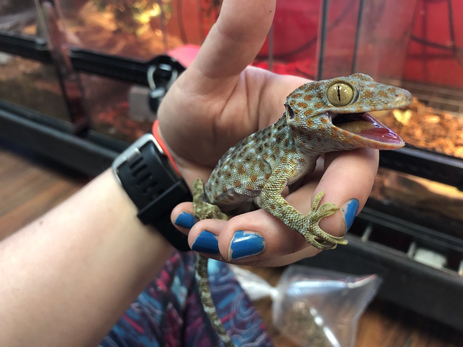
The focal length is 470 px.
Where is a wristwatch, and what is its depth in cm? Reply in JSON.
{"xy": [152, 186], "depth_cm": 22.3}
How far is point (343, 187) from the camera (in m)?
0.16
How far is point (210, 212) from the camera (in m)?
0.20
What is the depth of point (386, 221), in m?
0.28
